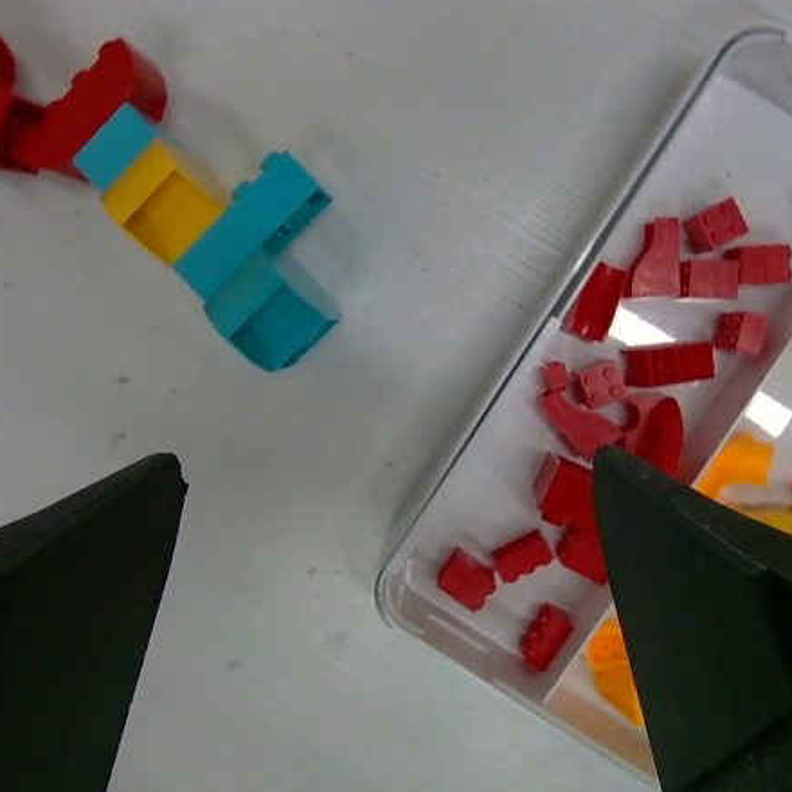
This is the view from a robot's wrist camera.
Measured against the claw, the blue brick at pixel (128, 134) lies left.
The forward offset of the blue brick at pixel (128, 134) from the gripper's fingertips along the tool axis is 164 millimeters.
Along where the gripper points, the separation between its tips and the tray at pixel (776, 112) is 186 millimeters.
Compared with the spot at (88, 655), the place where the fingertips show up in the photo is higher.
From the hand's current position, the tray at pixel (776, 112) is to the right.
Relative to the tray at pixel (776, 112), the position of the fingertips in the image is lower.
